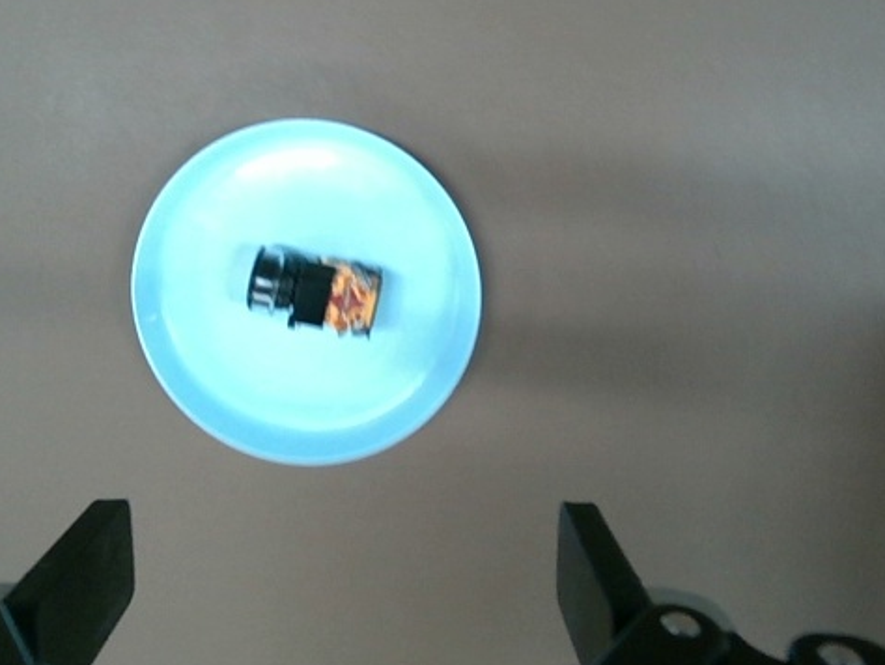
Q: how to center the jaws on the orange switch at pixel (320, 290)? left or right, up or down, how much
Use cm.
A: left by 2.6, up by 3.3
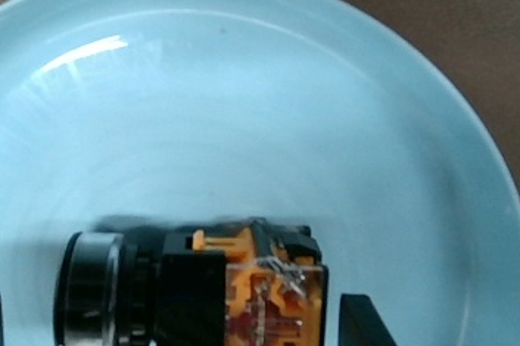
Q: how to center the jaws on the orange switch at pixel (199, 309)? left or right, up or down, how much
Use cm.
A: right by 0.9, up by 1.6
